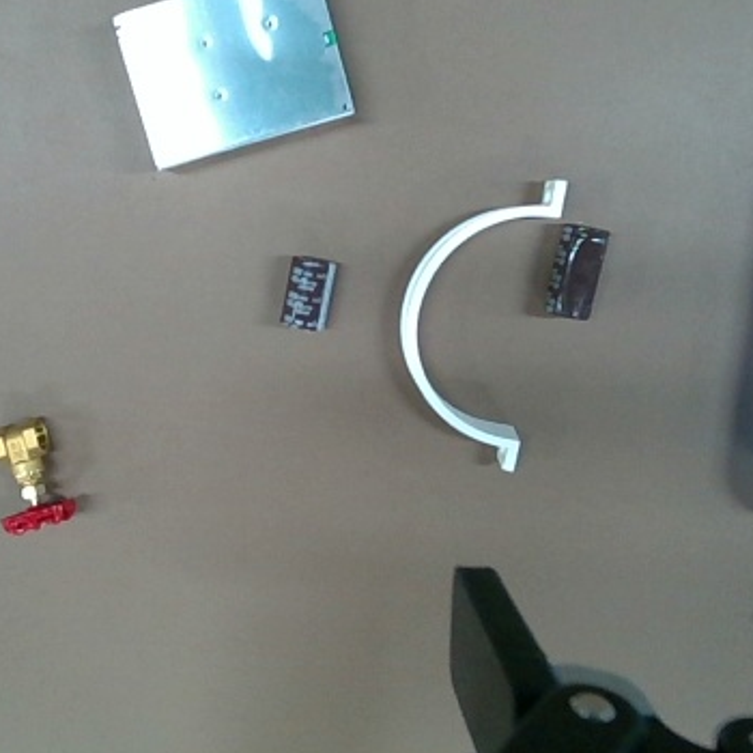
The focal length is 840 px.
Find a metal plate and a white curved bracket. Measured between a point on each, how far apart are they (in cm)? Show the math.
Metal plate: at (235, 63), depth ≈ 51.9 cm
White curved bracket: at (493, 433), depth ≈ 56.8 cm
Gap across the image ≈ 29.5 cm
Depth gap = 56.8 − 51.9 = 4.9 cm
Straight-line distance = √(gap across the image² + depth gap²) = √(29.5² + 4.9²) = 29.9 cm
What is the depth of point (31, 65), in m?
0.557
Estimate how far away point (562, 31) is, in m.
0.549
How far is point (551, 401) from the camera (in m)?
0.587
